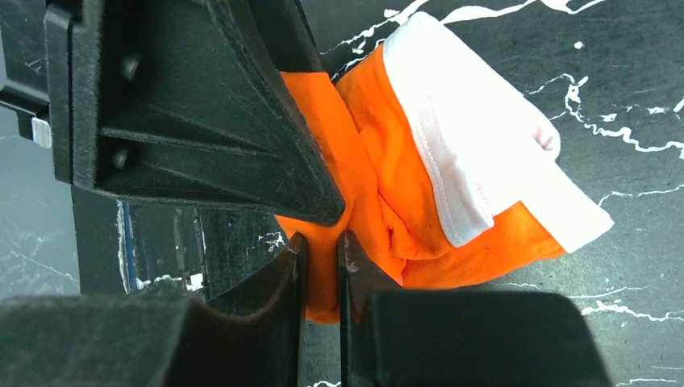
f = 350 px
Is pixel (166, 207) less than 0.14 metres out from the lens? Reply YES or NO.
NO
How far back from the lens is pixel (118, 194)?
about 0.101 metres
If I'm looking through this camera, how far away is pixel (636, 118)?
about 0.132 metres
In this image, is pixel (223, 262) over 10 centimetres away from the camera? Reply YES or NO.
YES
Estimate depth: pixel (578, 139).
about 0.139 metres
